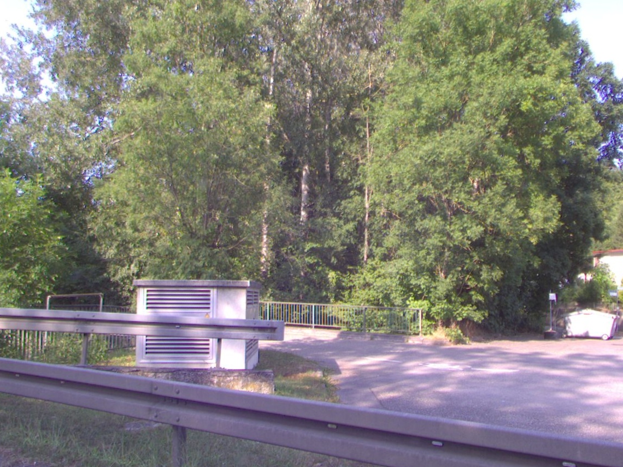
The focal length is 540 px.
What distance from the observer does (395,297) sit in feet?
74.8

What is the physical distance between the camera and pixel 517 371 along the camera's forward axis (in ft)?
44.0

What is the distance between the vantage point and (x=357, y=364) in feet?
46.5

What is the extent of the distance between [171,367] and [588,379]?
9.34 m

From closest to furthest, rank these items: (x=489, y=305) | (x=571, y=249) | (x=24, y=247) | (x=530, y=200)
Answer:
1. (x=24, y=247)
2. (x=530, y=200)
3. (x=489, y=305)
4. (x=571, y=249)

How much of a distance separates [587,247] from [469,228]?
34.4ft

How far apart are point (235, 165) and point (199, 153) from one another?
64.6 inches

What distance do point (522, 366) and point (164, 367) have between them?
31.5 ft

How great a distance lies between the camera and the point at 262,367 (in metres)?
11.7

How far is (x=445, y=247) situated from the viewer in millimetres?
19712

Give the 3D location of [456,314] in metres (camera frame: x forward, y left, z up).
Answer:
(20.03, -5.49, -2.94)

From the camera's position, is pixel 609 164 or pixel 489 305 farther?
pixel 609 164

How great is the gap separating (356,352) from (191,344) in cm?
807

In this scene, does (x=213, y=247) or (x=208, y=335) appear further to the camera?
(x=213, y=247)

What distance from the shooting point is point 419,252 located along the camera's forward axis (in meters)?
23.9

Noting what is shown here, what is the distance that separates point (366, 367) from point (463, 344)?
7668 mm

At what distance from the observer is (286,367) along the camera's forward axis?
1210 centimetres

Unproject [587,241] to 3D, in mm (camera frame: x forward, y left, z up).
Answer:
(26012, -13543, -401)

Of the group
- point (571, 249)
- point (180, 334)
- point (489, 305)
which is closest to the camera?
point (180, 334)

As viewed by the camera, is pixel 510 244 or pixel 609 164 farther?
pixel 609 164

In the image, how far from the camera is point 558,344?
2205 cm

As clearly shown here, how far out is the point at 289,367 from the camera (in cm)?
1215

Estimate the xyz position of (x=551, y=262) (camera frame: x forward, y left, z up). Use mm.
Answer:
(24978, -11289, -1323)
